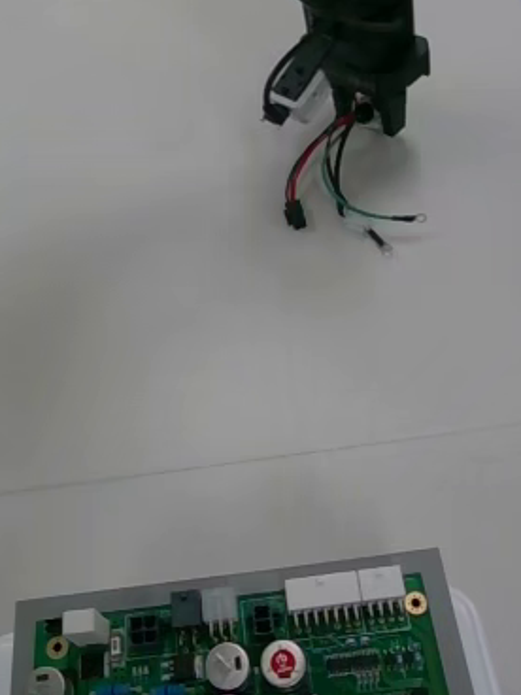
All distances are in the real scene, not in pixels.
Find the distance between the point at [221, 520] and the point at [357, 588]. 7.2 inches
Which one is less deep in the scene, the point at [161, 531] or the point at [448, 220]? the point at [161, 531]
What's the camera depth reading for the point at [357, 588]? 12.6 inches
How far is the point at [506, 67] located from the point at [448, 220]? 8.6 inches
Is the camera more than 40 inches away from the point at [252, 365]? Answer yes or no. no
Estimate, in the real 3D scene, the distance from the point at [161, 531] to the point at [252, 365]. 5.6 inches
